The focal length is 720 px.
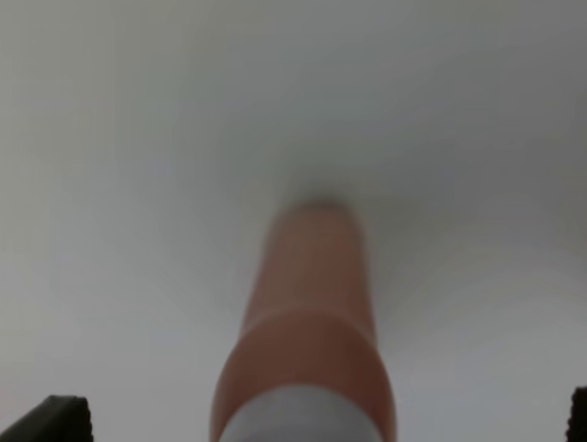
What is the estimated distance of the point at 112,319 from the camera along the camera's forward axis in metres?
0.220

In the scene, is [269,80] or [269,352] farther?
[269,80]

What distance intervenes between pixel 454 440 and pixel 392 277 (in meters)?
0.056

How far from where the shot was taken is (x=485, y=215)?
209 mm

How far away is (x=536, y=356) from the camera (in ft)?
0.713

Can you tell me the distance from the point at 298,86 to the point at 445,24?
43 mm

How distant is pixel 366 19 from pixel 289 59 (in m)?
0.023

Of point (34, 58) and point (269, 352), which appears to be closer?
point (269, 352)

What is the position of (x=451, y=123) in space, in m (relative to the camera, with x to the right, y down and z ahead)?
(0.044, -0.027, 0.205)

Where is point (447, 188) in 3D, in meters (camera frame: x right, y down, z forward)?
(0.044, -0.009, 0.208)

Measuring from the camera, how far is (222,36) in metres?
0.202

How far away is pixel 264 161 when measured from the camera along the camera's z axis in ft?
0.685

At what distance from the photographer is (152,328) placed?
8.68 inches

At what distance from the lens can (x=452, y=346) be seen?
0.218 meters

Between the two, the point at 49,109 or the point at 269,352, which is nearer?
the point at 269,352

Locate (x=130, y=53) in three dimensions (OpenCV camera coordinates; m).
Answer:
(-0.045, -0.047, 0.204)

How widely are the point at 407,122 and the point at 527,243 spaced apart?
0.050 meters

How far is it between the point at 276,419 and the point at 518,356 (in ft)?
0.442

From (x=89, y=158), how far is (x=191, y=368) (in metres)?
0.070

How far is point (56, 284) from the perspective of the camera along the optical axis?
219mm

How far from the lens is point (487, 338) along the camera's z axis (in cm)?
21.7
